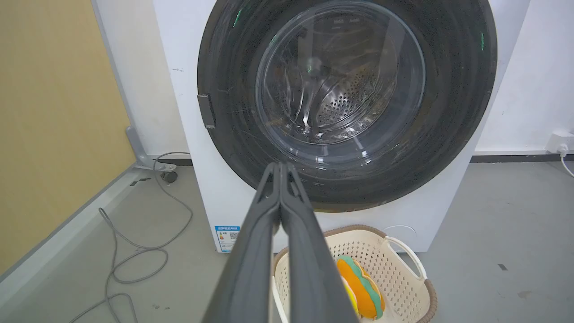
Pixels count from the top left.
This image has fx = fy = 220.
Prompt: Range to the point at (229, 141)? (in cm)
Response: 43.1 centimeters

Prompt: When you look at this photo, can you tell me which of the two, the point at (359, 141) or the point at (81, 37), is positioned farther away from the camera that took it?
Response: The point at (81, 37)

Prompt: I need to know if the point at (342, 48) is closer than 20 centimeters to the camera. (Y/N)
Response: N

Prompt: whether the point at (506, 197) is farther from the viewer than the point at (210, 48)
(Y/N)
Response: Y

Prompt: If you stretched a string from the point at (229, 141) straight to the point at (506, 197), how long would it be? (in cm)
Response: 109.1 centimeters

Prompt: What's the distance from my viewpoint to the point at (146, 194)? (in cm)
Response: 96.8 centimeters

